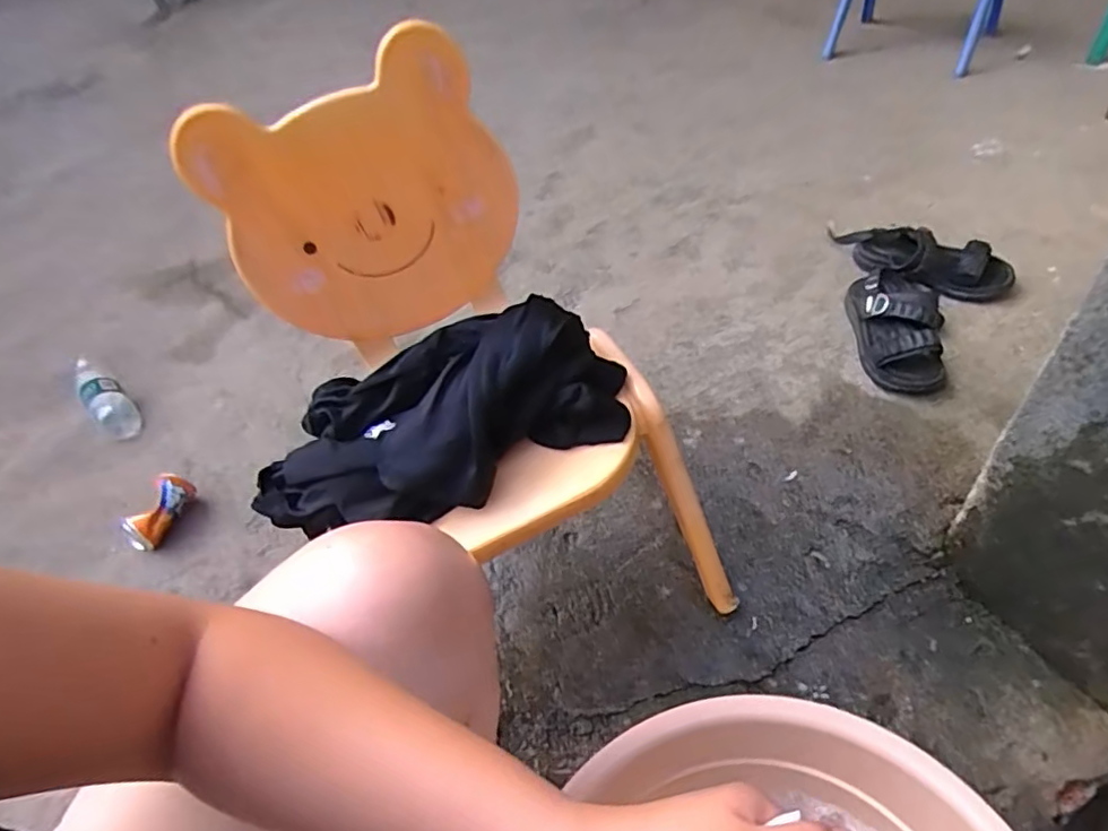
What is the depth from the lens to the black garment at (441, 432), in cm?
60.4
